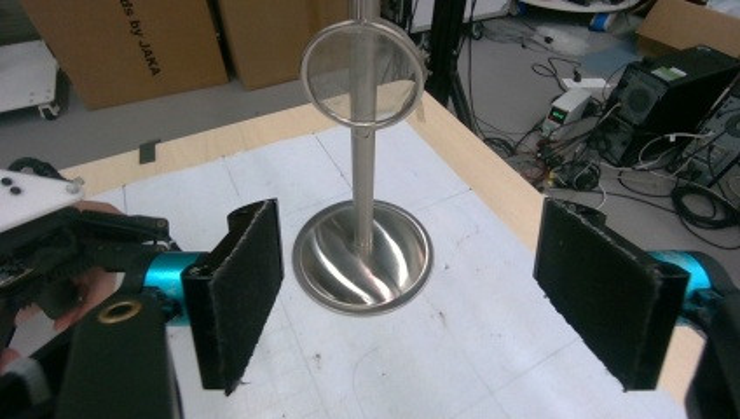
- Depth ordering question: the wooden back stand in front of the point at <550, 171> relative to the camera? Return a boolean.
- I can't answer that: there isn't a wooden back stand in the photo.
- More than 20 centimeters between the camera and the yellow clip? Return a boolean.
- There isn't a yellow clip in this view.
